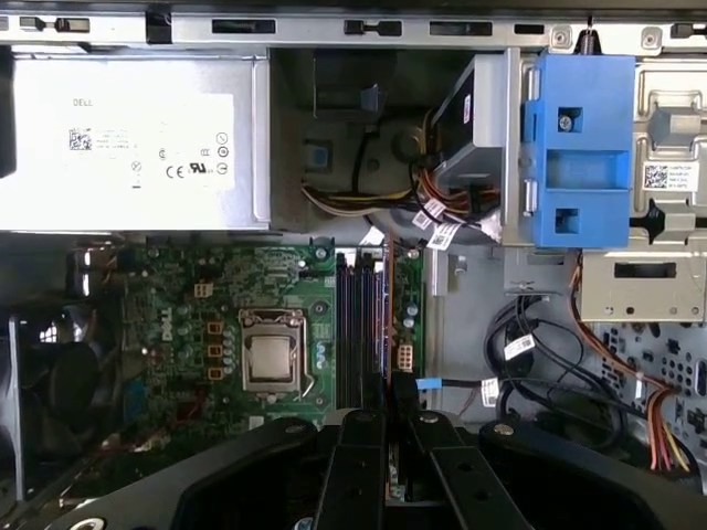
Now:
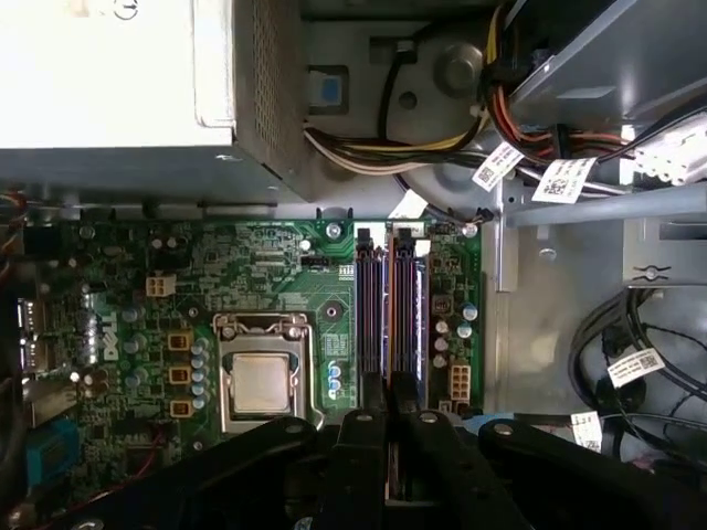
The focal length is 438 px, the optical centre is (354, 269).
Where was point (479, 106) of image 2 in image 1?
[417, 175]
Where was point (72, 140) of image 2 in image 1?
[197, 228]
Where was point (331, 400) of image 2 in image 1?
[319, 369]
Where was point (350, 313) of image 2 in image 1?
[332, 309]
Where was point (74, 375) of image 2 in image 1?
[144, 350]
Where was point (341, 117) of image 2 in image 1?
[327, 176]
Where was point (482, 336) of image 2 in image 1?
[422, 326]
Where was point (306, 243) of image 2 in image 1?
[302, 262]
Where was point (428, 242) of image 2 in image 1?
[382, 263]
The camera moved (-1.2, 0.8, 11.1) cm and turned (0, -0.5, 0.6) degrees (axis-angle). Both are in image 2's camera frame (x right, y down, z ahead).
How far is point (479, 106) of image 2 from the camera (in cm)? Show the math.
In image 1: (417, 175)
Lens distortion: small
With the camera's turn undone = (417, 175) rotated by (0, 0.5, -0.6) degrees = (420, 174)
Disparity in y = 174 - 106 = 68 px
Pixels from centre = 174 - 269 = -95 px
Depth = (focal length · move down - pixels from centre · move ahead) / disparity = (438 · 0.8 - (-95) · 11.1) / 68 = (350.4 - (-1054.5)) / 68 = 1404.9 / 68 = 20.7 cm
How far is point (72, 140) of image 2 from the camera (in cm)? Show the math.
In image 1: (197, 228)
Lens distortion: small
With the camera's turn undone = (197, 228) rotated by (0, 0.5, -0.6) degrees = (201, 230)
Disparity in x = 201 - 72 = 129 px
Pixels from centre = 201 - 354 = -153 px
Depth = (focal length · move right - pixels from centre · move ahead) / disparity = (438 · (-1.2) - (-153) · 11.1) / 129 = (-525.6 - (-1698.3)) / 129 = 1172.7 / 129 = 9.1 cm
